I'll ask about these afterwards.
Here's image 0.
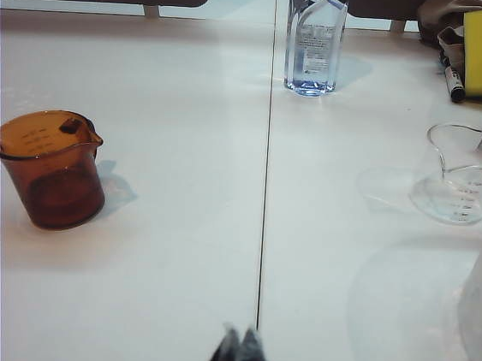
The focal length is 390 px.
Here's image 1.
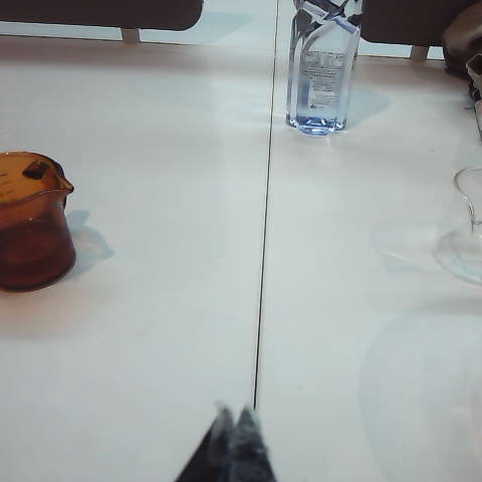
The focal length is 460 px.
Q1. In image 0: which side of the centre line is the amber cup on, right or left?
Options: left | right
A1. left

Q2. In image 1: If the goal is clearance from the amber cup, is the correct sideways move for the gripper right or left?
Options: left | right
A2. right

